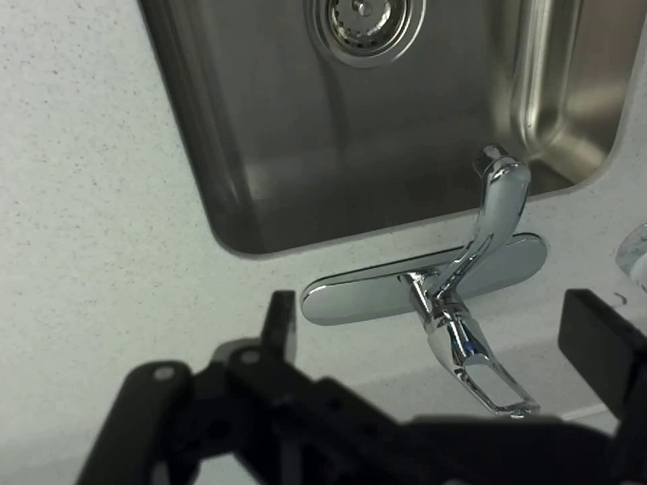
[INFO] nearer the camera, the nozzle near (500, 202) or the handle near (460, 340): nozzle
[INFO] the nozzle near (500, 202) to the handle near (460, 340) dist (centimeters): 18
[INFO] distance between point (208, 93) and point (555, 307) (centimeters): 45
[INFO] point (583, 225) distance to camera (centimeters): 50
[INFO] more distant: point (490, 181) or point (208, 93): point (208, 93)
